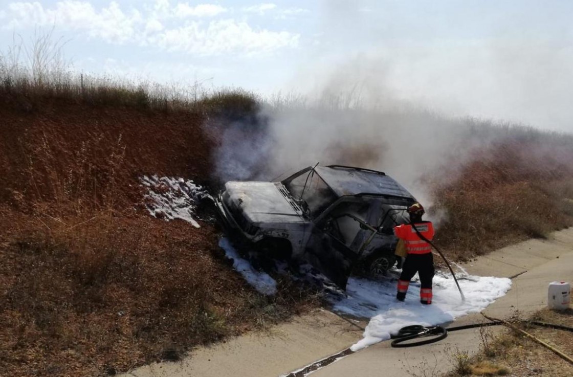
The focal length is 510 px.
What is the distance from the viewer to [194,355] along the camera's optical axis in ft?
17.8

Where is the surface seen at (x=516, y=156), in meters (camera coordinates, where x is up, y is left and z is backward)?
(1.50, -10.69, -23.69)

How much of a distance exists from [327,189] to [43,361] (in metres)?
4.98

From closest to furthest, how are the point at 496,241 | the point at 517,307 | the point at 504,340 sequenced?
1. the point at 504,340
2. the point at 517,307
3. the point at 496,241

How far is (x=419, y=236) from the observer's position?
25.0ft

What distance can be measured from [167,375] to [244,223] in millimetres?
3104

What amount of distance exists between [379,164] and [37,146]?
9093 mm

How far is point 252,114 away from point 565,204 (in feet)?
38.9

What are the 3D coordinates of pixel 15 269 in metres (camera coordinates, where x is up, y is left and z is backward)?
(-0.93, 3.12, -5.85)

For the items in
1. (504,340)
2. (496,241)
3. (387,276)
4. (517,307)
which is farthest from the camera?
(496,241)

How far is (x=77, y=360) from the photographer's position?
4.82 meters

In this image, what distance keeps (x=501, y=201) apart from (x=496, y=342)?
11.1 m

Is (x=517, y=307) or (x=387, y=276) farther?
(x=387, y=276)

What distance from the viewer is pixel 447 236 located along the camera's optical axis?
38.8 feet

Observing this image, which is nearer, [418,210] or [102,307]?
[102,307]

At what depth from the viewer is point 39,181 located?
26.7 feet

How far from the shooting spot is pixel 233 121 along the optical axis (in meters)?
13.5

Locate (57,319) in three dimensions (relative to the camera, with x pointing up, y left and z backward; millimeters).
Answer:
(-1348, 2347, -5223)

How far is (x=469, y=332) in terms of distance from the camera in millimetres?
6473

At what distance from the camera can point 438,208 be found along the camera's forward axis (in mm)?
12625

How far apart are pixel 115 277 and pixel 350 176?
444 centimetres

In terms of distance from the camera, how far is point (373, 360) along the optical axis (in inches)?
222
